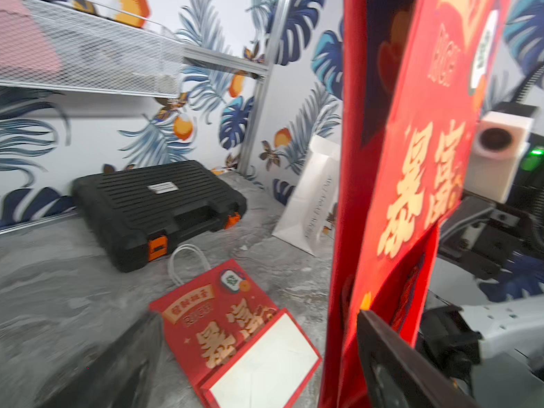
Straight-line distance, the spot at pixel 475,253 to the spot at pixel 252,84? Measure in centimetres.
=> approx 82.5 cm
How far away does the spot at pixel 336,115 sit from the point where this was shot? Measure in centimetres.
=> It's about 76.2 cm away.
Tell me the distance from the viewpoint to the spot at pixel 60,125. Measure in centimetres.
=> Looks like 46.5 cm.
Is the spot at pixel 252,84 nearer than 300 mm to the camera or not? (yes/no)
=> no
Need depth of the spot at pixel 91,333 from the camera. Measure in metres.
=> About 0.362 m from the camera.
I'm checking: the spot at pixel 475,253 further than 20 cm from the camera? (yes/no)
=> yes
